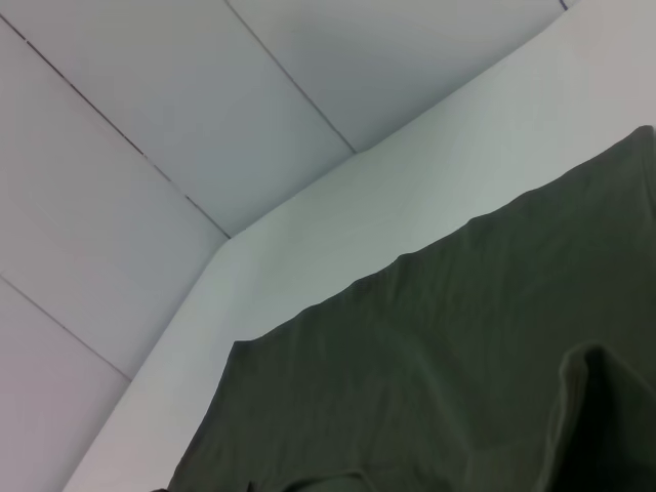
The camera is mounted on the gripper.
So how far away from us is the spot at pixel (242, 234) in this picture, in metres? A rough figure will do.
about 1.24 m

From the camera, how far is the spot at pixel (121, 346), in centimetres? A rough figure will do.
about 107 cm

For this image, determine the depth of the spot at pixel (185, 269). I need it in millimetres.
about 1216 mm

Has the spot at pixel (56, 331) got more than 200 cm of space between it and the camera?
nope

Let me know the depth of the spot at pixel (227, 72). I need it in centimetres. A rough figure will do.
about 104 cm

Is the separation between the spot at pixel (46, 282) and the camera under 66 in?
yep

